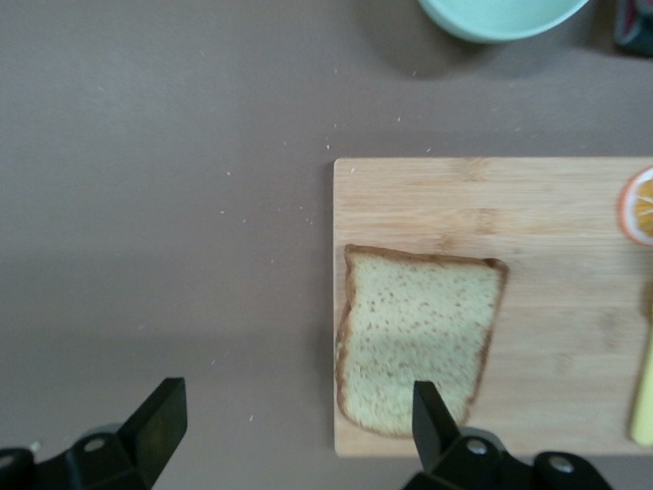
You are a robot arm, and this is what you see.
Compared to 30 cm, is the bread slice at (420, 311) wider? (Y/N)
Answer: N.
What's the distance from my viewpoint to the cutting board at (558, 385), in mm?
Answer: 310 mm.
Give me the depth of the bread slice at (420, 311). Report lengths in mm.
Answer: 292 mm.
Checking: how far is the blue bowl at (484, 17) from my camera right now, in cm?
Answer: 25.3 cm.
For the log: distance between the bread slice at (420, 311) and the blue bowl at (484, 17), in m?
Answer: 0.203 m.
